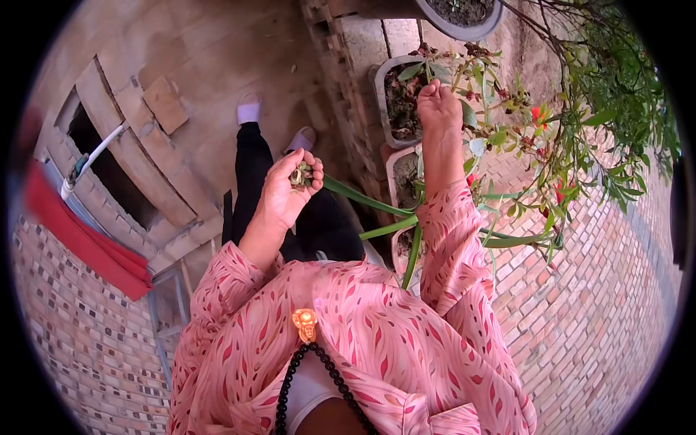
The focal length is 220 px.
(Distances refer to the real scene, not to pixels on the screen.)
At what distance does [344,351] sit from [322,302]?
57mm

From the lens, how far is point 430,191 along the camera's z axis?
290 millimetres

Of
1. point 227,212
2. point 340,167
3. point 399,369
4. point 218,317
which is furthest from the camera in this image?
point 340,167

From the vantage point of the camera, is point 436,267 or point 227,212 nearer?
point 436,267

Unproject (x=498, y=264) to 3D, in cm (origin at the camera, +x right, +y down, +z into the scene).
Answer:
(78.8, 25.6, 95.7)

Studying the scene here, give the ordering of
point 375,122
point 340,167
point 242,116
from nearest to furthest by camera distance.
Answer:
point 375,122 < point 242,116 < point 340,167

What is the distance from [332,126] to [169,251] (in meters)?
1.15

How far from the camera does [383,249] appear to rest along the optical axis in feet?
3.26

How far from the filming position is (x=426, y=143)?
0.941 ft

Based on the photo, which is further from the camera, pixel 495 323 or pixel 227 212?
pixel 227 212

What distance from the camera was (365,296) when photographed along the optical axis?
0.23 metres

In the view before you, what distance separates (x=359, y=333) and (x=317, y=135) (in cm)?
95.2

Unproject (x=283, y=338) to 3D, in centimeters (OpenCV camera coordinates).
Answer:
(-5.7, 10.9, 17.0)

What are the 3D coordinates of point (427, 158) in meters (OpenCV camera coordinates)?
(0.110, -0.078, 0.290)

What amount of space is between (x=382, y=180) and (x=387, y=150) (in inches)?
5.81

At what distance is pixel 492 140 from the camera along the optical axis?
0.30 m

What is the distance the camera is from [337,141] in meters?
1.04

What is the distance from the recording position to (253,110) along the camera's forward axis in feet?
2.45

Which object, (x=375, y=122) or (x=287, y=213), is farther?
(x=375, y=122)

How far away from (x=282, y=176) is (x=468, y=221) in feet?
0.83

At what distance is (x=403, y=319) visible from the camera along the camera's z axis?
20.2cm

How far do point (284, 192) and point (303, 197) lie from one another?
4.6 cm

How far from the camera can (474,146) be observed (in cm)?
29.0
